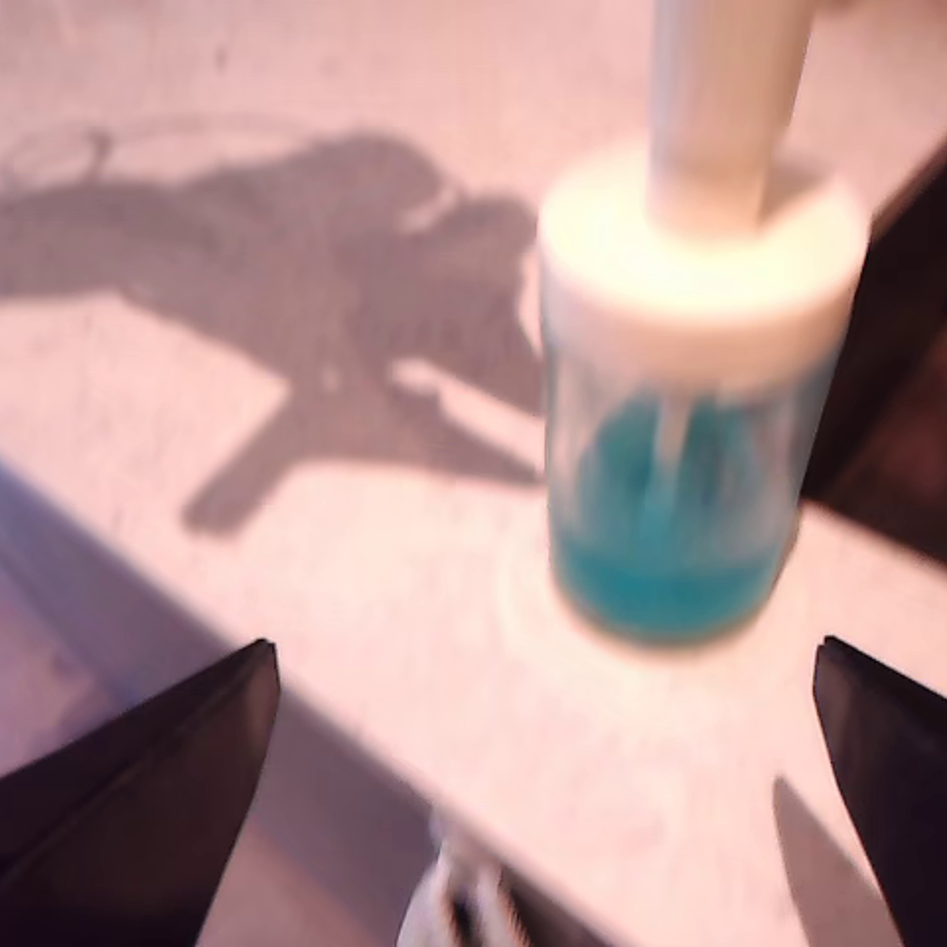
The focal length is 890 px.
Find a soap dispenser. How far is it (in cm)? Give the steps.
Pixel: (701, 255)
Opposite edges: (543, 321), (847, 321)
Size in the image = 847 - 543 = 304 px
Real size ~ 5.7 cm
Depth = focal length * real size / size in the image = 890 * 5.7 / 304 = 16.7 cm
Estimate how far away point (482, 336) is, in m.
0.336
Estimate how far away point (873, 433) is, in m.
0.571
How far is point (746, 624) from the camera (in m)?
0.246
